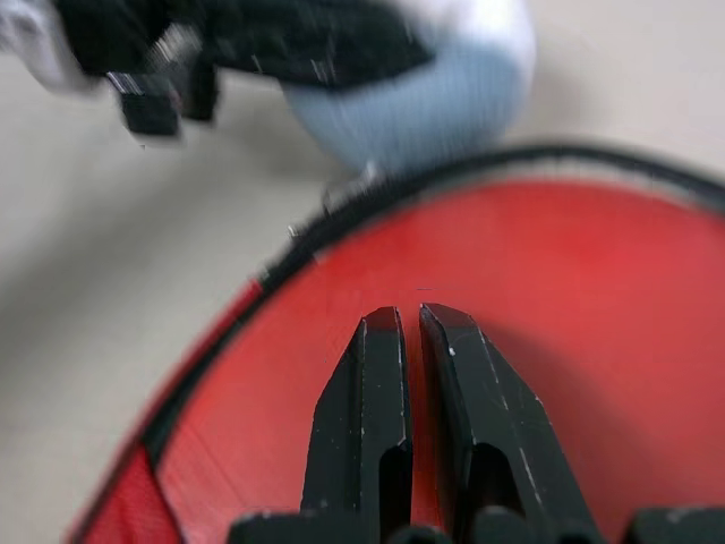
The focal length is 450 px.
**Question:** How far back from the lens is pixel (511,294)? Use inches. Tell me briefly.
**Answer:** The scene depth at pixel (511,294) is 4.3 in.

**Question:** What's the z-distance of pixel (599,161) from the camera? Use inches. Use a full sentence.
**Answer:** The estimated depth of pixel (599,161) from the camera is 5.5 in.

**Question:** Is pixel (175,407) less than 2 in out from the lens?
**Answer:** no

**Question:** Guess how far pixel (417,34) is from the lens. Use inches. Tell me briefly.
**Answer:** The distance between the lens and pixel (417,34) is 4.7 in.

